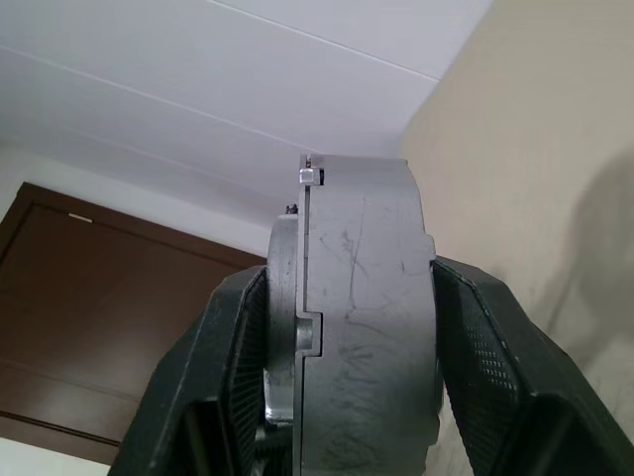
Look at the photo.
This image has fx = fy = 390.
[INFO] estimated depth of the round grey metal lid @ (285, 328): 8.6 centimeters.
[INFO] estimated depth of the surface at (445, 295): 8.3 centimeters.
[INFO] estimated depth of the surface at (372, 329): 7.9 centimeters.
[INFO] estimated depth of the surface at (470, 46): 60.1 centimeters.
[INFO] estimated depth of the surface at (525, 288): 28.5 centimeters.
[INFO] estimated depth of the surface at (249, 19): 69.3 centimeters.
